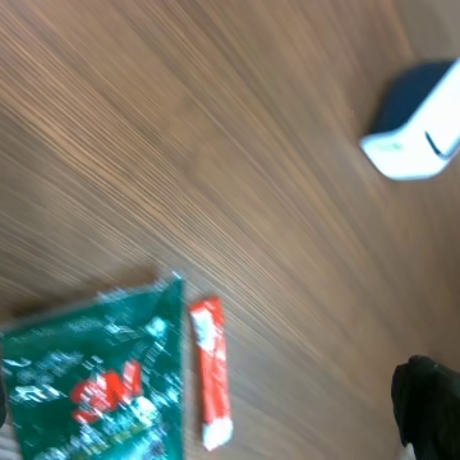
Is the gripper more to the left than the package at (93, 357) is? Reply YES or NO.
NO.

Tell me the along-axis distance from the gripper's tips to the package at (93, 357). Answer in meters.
0.149 meters.

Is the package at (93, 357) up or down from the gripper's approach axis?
Down.

